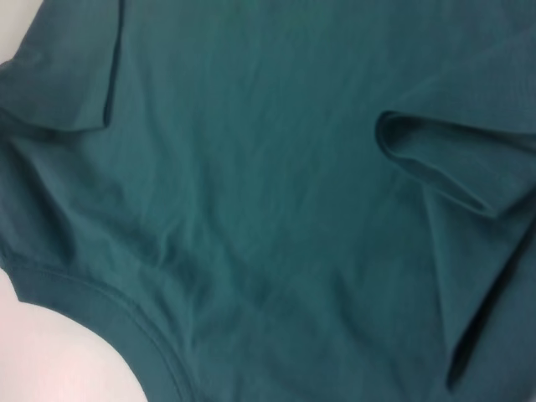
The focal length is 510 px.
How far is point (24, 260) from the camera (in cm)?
38.7
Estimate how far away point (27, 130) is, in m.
0.428
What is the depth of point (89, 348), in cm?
33.2
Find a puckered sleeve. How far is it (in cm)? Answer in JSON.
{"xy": [453, 159], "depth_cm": 22.3}
